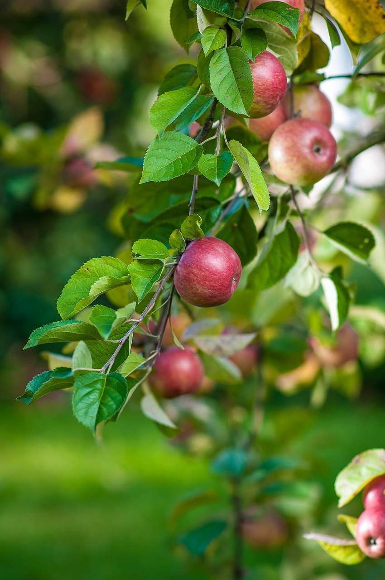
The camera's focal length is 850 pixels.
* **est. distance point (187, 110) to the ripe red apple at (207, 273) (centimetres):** 17
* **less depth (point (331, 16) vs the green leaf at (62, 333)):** green leaf at (62, 333)
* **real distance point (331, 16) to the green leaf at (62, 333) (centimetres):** 48
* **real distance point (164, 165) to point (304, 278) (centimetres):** 32
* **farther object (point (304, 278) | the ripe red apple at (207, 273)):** point (304, 278)
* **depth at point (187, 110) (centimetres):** 85
